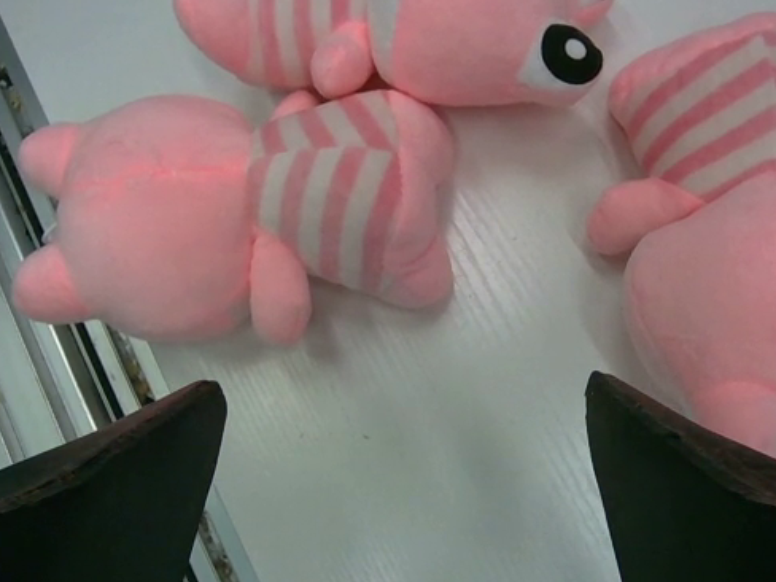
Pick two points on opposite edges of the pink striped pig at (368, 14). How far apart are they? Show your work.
True size ≈ 19.7 cm
Edge pixels: (177, 14), (603, 14)
Apparent size = 603 - 177 = 426 px
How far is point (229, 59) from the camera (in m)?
0.291
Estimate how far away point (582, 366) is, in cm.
29.9
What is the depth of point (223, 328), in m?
0.278
